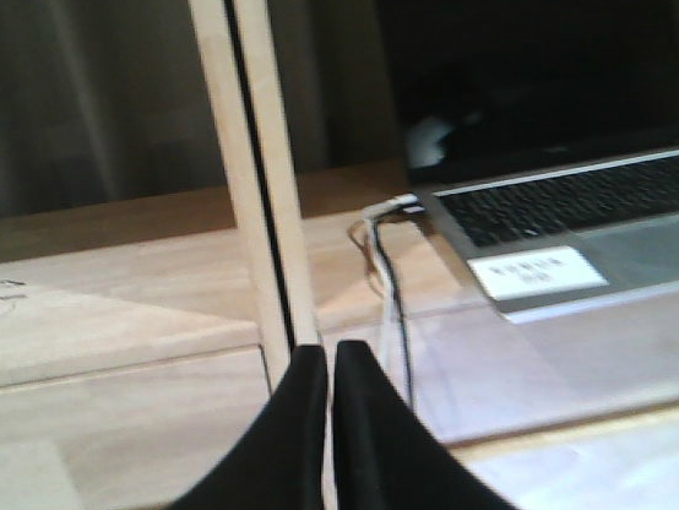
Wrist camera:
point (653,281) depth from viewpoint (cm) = 40.8
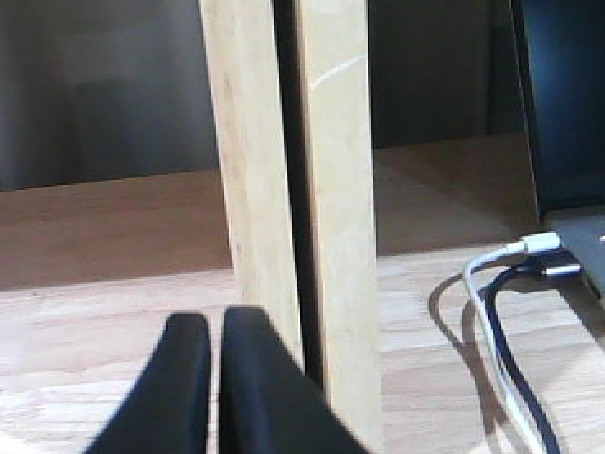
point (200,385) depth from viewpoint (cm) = 9.4
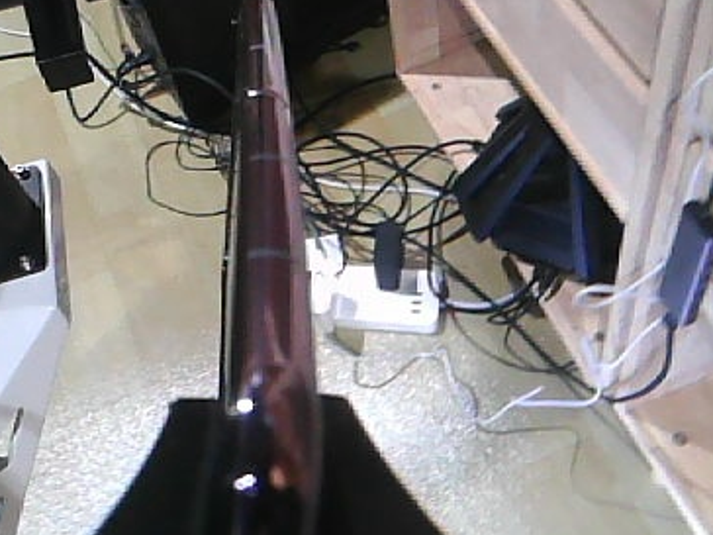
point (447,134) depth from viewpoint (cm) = 138.1
